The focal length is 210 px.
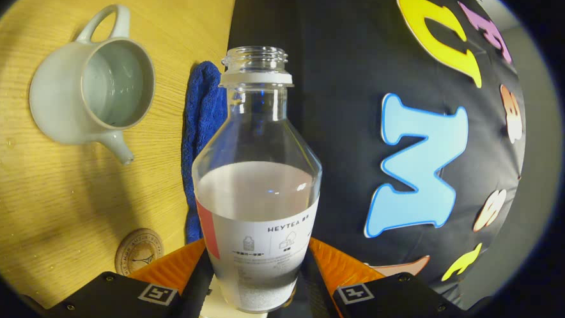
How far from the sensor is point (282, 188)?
74mm

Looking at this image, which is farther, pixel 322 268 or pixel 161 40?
pixel 161 40

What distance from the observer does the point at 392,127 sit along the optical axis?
14.97 inches

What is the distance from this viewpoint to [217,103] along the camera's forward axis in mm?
327

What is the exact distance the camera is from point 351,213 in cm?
42.9

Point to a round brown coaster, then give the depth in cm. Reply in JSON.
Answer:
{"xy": [139, 250], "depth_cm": 16.6}

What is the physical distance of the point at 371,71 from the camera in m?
0.359

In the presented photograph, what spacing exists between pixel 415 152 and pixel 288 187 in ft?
1.447

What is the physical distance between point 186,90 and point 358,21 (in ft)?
1.335

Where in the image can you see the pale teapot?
[91,92]

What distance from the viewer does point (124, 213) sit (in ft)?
0.530

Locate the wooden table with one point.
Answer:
[55, 198]

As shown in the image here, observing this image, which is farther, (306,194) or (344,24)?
(344,24)

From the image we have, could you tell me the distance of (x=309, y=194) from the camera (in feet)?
0.266

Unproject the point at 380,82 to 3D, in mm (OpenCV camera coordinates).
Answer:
(211, -176, 362)

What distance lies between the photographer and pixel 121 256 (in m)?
0.138

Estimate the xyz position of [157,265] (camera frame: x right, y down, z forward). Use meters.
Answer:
(-0.067, 0.069, 0.083)

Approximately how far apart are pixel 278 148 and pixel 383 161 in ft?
1.270

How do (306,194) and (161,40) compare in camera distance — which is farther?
(161,40)

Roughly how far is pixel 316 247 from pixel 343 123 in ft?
1.043
